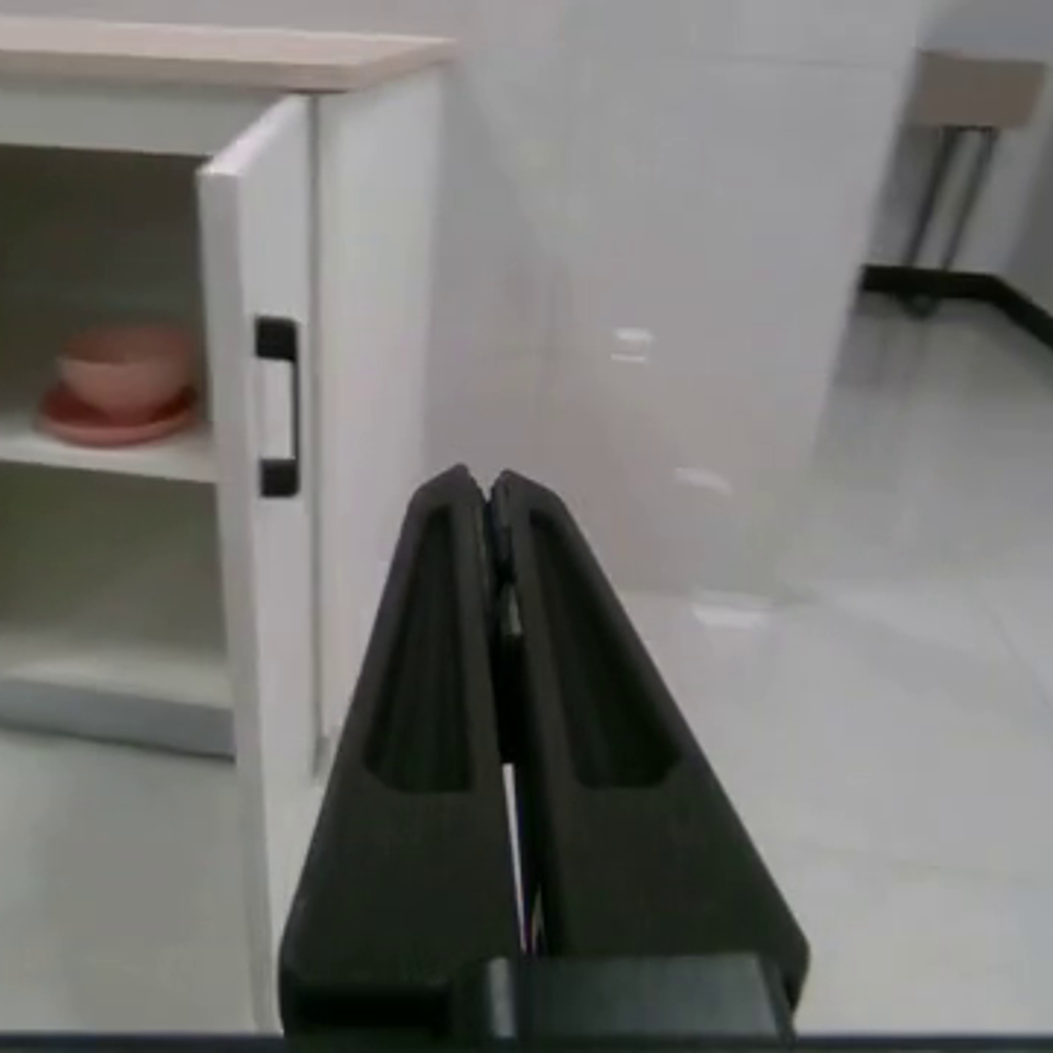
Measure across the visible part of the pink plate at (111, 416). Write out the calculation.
True size ≈ 16.1 cm
Edges: (39, 413), (194, 420)
Size in pixels = sqrt((194 - 39)^2 + (420 - 413)^2) = 155 px
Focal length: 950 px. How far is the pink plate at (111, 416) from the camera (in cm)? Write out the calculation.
Depth = focal length * true size / size in pixels = 950 * 16.1 / 155 = 98.7 cm
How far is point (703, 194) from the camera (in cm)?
123.9
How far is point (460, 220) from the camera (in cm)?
130.5
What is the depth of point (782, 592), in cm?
143.1
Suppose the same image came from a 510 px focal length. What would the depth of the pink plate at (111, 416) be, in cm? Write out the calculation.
Depth = focal length * true size / size in pixels = 510 * 16.1 / 155 = 53.0 cm
